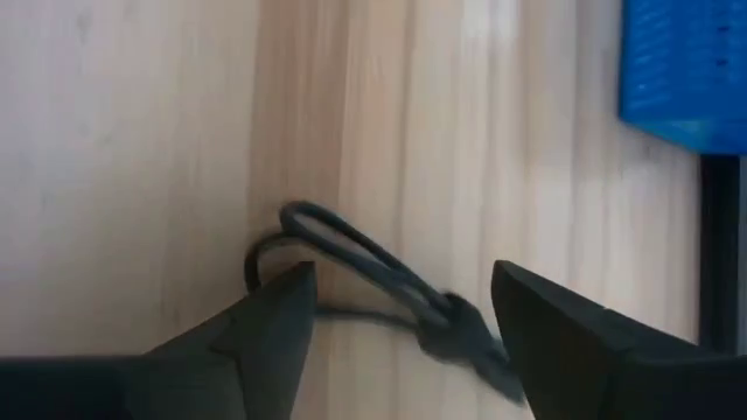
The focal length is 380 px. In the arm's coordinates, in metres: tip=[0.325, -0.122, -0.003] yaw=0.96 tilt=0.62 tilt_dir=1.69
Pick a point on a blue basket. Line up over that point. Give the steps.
Blue basket: pixel (683, 63)
Going straight down, the gripper lands at: (395, 273)
Error right in the image ~ 0.133 m
Error up in the image ~ 0.086 m
Image right, in the arm's axes = (cos(yaw), sin(yaw)) = (cos(0.96), sin(0.96)) = (0.574, 0.819)
Image up, in the arm's axes = (-sin(yaw), cos(yaw)) = (-0.819, 0.574)
Move = error right * image right + error up * image up = 0.133 * (0.574, 0.819) + 0.086 * (-0.819, 0.574) = (0.006, 0.158) m
New position = tip + move = (0.325, -0.122) + (0.006, 0.158) = (0.331, 0.036) m
Distance to move = sqrt(0.006**2 + 0.158**2) = 0.158 m
Lined up before moving (within 0.02 m)? 0.158 >= 0.02, so no
